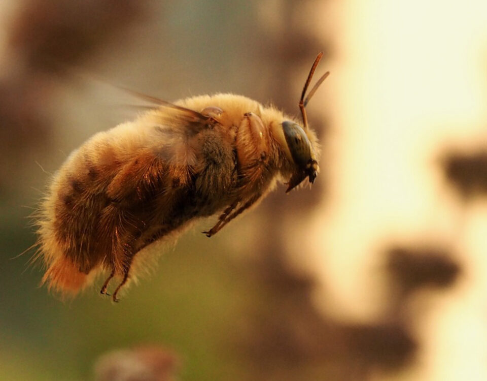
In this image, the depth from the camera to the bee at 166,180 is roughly 59 millimetres.
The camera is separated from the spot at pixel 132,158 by 58 millimetres.
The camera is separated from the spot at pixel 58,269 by 63 millimetres.
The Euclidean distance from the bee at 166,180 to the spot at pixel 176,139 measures 3 millimetres.
